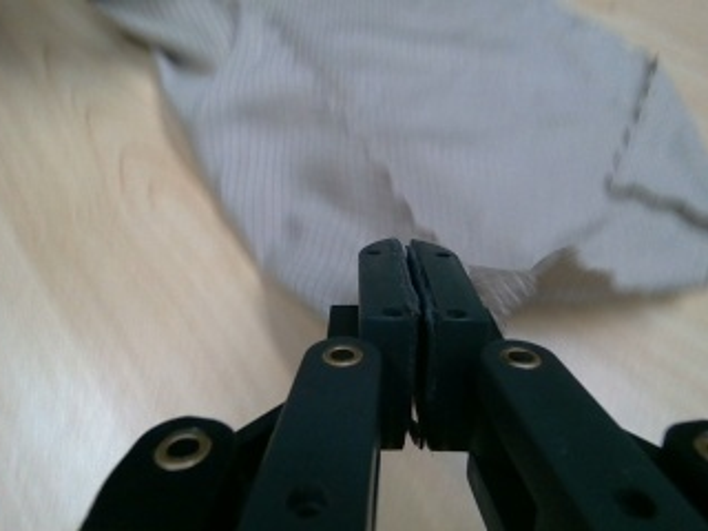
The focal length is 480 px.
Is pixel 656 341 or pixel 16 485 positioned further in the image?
pixel 656 341

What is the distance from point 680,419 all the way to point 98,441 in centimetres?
16.3

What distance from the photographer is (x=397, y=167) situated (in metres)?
0.173

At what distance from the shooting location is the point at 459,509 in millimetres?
124

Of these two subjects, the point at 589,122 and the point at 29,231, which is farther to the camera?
the point at 589,122

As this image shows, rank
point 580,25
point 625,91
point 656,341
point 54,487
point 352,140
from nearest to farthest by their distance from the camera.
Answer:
point 54,487
point 656,341
point 352,140
point 625,91
point 580,25

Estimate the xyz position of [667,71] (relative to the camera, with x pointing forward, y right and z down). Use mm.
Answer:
(207, 138, -85)

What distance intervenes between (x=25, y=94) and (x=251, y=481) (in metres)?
0.205

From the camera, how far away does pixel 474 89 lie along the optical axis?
0.197 m

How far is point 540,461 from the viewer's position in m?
0.053

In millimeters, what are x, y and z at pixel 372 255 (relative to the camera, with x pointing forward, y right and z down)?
(97, 4, -2)

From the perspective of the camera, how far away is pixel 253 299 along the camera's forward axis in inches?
6.00

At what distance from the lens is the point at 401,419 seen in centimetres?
7.9

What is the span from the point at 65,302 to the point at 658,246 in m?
0.196

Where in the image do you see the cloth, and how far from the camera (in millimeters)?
[450, 122], 186 millimeters

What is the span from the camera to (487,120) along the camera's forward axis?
0.189 metres

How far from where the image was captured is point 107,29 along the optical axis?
21.7 centimetres

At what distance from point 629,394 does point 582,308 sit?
0.028 metres
